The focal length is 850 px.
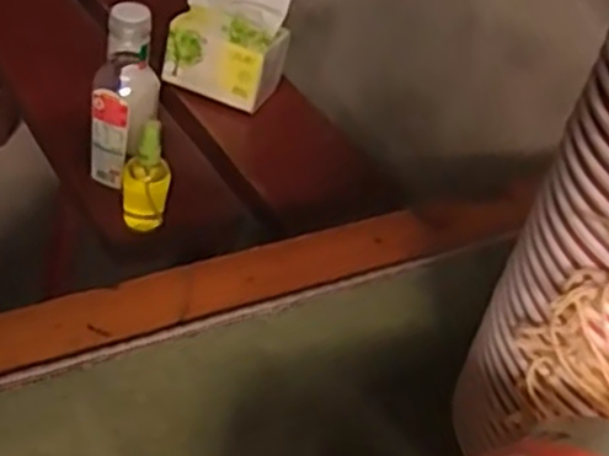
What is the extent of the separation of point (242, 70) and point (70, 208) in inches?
10.71

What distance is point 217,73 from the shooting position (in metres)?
1.03

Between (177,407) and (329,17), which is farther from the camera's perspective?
(329,17)

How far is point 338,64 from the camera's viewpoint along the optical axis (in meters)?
1.29

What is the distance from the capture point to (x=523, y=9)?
103.0 cm

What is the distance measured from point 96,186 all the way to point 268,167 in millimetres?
233

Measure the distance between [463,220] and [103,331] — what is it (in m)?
0.26

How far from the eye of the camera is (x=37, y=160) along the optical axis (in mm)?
1565

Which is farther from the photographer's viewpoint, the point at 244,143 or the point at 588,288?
the point at 244,143

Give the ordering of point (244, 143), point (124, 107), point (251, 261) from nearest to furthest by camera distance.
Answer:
point (251, 261) → point (124, 107) → point (244, 143)

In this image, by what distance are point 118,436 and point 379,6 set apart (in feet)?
2.99

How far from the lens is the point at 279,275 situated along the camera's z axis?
0.55 metres

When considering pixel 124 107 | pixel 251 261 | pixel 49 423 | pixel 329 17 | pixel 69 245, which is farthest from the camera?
pixel 329 17

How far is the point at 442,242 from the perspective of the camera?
0.58m

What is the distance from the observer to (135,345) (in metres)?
0.47

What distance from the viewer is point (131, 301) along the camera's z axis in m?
0.50

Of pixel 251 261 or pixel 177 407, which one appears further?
pixel 251 261

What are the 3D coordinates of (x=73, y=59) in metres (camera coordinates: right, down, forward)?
(-0.414, -0.303, 1.481)

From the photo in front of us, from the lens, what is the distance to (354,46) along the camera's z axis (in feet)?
4.06

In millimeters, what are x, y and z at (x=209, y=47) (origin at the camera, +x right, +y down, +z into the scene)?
(-114, -218, 1015)

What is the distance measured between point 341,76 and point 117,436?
932 millimetres

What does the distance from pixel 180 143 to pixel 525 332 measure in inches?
25.46

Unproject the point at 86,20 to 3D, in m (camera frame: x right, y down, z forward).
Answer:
(-0.369, -0.355, 1.404)
